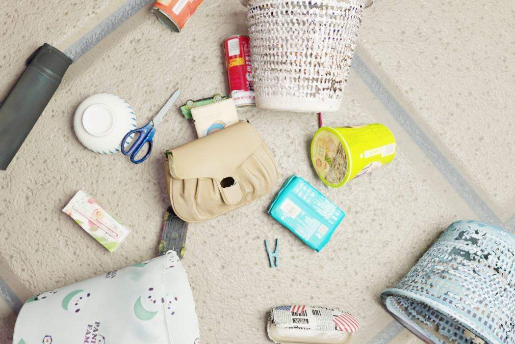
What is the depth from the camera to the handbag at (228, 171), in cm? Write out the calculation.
Opposite edges: (168, 194), (271, 153)
True span across the line of sight ≈ 19.9 cm
Span in pixels = sqrt((271 - 168)^2 + (194 - 153)^2) = 111 px
Focal length ≈ 450 px
Distance from the camera = focal length * true span / span in pixels = 450 * 19.9 / 111 = 80.7 cm
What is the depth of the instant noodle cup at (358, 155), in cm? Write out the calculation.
Opposite edges: (310, 154), (395, 154)
True span across the line of sight ≈ 15.6 cm
Span in pixels = 395 - 310 = 85 px
Distance from the camera = focal length * true span / span in pixels = 450 * 15.6 / 85 = 82.6 cm
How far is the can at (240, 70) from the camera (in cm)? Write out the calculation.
Opposite edges: (235, 35), (242, 106)
True span across the line of sight ≈ 13.4 cm
Span in pixels = sqrt((242 - 235)^2 + (106 - 35)^2) = 71 px
Distance from the camera = focal length * true span / span in pixels = 450 * 13.4 / 71 = 84.9 cm
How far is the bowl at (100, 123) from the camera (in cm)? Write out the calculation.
Opposite edges: (72, 123), (136, 123)
True span across the line of sight ≈ 11.9 cm
Span in pixels = 136 - 72 = 64 px
Distance from the camera = focal length * true span / span in pixels = 450 * 11.9 / 64 = 83.7 cm
